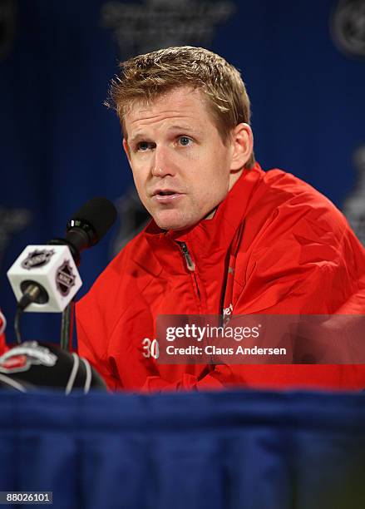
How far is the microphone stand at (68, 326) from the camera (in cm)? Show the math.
Edges: (70, 302), (68, 351)
True size across the line of sight ≈ 6.7 cm
Size in the image = sqrt((70 - 68)^2 + (351 - 302)^2) = 49 px
Focal length ≈ 3950 px
Depth = focal length * true size / size in the image = 3950 * 6.7 / 49 = 540.1 cm
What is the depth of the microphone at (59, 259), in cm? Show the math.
Edges: (105, 198), (20, 311)
True size across the line of sight ≈ 19.1 cm
Size in the image = sqrt((105 - 20)^2 + (311 - 198)^2) = 141 px
Depth = focal length * true size / size in the image = 3950 * 19.1 / 141 = 535.1 cm
